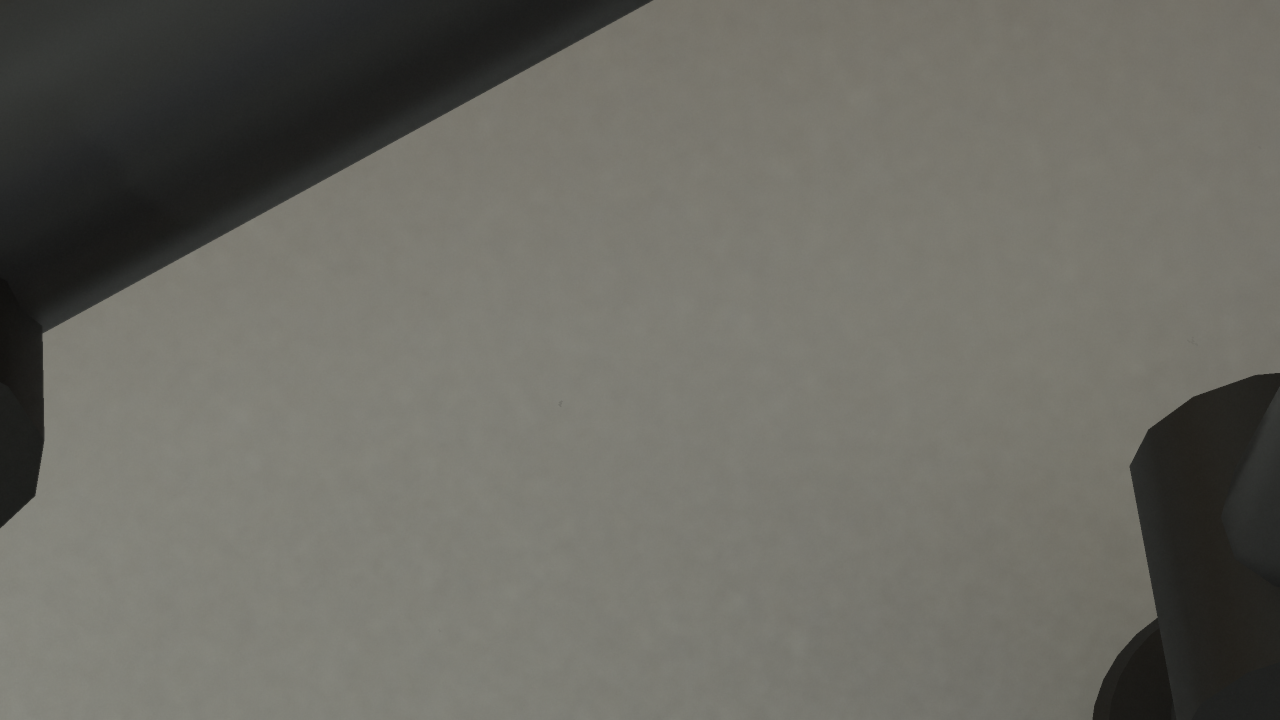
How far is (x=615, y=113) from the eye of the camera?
122.7 centimetres

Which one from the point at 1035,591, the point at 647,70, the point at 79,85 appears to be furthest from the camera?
the point at 647,70

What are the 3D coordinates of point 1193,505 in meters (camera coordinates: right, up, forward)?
(0.125, -0.033, 1.000)

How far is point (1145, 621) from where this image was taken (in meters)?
1.13

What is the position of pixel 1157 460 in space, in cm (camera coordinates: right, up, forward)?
(11.8, -2.3, 101.4)

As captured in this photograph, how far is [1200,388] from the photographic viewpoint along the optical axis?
1.17 meters

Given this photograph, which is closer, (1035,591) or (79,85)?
(79,85)

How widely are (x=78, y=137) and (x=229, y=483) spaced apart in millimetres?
507

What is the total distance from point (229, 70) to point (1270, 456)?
37.0cm

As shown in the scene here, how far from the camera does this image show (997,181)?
3.967 ft

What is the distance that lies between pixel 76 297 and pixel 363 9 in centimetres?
6.5

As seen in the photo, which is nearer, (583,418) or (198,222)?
(198,222)

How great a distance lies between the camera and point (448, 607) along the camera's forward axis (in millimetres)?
1137

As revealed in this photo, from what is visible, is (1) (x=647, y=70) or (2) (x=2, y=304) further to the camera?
(1) (x=647, y=70)

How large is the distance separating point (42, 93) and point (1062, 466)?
539mm

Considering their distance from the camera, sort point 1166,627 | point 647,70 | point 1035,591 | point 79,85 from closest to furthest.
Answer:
1. point 79,85
2. point 1166,627
3. point 1035,591
4. point 647,70

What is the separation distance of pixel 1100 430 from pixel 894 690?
96mm

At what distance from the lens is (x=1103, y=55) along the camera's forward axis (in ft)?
4.04

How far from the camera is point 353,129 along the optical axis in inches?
26.26

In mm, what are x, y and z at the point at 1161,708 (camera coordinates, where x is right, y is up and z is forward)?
(126, -84, 1073)

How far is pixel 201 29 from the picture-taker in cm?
65.6

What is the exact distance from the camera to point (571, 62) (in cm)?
123.8

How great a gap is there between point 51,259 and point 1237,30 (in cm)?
62.8
